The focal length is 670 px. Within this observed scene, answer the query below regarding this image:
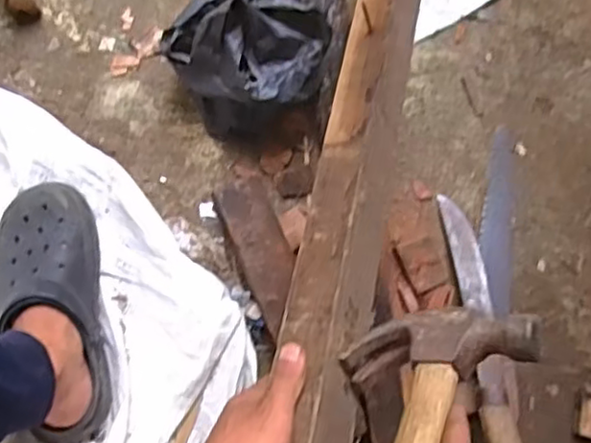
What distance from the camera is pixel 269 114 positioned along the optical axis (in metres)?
0.811

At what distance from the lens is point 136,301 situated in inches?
29.63

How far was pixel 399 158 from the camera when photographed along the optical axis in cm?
85.3

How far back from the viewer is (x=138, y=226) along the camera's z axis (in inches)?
30.42

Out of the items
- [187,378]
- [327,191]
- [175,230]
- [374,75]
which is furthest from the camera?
[175,230]

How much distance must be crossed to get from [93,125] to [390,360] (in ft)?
1.680

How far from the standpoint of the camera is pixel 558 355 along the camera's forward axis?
809 millimetres

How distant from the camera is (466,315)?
0.471m

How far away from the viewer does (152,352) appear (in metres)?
0.729

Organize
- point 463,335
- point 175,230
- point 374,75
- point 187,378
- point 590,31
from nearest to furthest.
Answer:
point 463,335 → point 374,75 → point 187,378 → point 175,230 → point 590,31

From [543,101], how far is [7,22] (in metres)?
0.710

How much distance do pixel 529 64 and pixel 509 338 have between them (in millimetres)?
556

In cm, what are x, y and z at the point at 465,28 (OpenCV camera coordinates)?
(21.9, -25.3, 89.8)

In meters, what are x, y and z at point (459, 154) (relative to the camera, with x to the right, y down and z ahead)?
(0.200, -0.084, 0.862)

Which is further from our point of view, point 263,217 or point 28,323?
point 263,217

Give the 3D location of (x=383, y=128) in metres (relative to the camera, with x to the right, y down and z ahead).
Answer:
(0.076, -0.084, 0.610)

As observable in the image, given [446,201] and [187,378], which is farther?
[446,201]

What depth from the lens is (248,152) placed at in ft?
2.724

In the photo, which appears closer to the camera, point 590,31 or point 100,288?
point 100,288

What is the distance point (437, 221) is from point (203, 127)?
0.311m

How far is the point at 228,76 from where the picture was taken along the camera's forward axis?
0.758 meters

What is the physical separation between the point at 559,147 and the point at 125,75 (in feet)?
1.824

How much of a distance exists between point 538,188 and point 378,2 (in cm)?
33.5
